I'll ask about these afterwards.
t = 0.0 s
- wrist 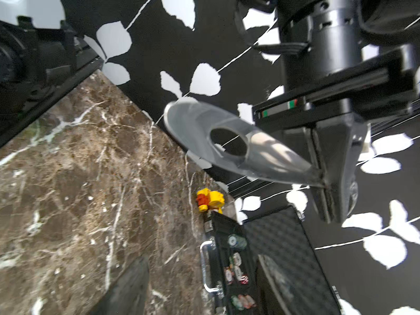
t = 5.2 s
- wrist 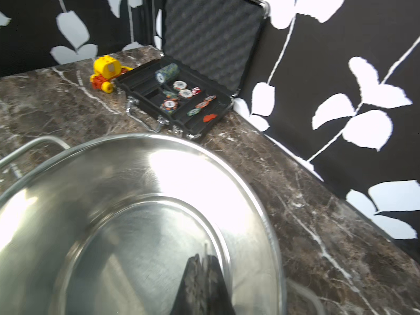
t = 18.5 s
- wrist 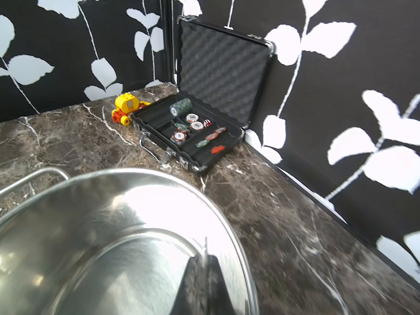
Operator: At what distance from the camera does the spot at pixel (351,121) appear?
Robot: 355 millimetres.
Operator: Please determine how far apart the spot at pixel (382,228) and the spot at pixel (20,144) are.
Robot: 874 millimetres.
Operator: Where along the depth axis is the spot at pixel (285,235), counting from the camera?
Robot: 367 millimetres.
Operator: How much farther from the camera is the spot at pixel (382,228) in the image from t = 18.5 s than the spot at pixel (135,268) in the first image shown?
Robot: 297 millimetres.
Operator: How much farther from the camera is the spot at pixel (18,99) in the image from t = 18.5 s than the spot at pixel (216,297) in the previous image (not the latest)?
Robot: 455 millimetres.
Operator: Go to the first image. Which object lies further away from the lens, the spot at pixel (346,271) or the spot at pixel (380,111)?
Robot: The spot at pixel (346,271).
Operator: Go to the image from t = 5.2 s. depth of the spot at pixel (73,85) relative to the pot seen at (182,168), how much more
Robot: 231 millimetres.
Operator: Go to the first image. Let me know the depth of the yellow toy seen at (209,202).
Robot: 554 millimetres.
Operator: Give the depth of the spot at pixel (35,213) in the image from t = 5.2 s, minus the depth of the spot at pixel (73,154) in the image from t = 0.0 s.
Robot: -130 millimetres.
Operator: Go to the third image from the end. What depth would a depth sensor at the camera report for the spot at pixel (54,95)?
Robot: 325 millimetres.
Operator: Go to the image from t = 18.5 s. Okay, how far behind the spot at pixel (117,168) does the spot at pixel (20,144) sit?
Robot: 224 millimetres.
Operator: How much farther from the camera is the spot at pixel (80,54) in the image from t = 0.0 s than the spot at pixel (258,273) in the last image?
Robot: 120 millimetres.
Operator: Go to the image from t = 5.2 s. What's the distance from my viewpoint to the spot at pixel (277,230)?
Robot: 362 millimetres.
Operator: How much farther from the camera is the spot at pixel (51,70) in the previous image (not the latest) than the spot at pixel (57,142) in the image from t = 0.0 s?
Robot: 209 millimetres.
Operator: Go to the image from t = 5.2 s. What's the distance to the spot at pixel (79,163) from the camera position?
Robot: 198 millimetres.
